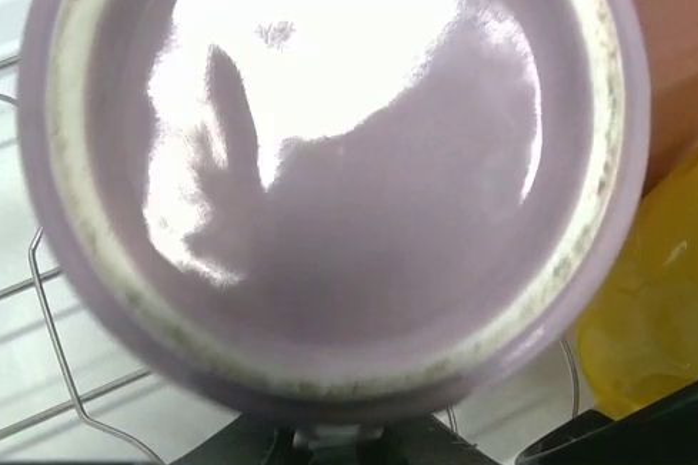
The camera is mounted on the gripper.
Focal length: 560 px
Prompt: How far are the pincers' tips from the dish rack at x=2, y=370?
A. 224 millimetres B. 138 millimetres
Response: B

